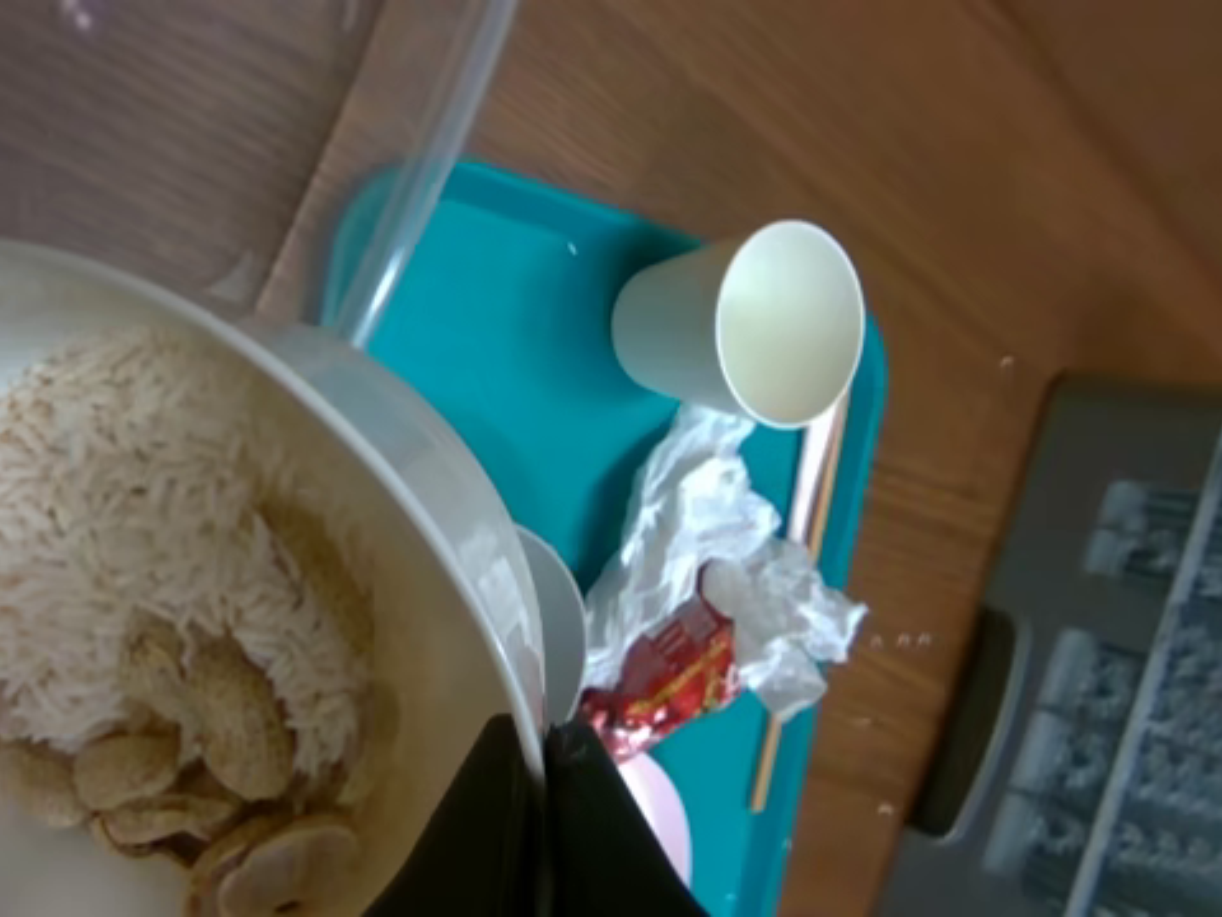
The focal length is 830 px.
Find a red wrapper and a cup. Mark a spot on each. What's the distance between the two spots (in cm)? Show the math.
Red wrapper: at (675, 686), depth ≈ 35.0 cm
Cup: at (709, 357), depth ≈ 30.6 cm
Gap in the image plane ≈ 13.3 cm
Depth gap = 35.0 - 30.6 = 4.4 cm
Total distance = √(gap in the image plane² + depth gap²) = √(13.3² + 4.4²) = 14.0 cm
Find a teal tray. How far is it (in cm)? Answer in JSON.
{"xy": [495, 329], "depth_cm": 34.2}
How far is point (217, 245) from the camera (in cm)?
28.9
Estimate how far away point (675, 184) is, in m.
0.38
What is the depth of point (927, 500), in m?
0.50
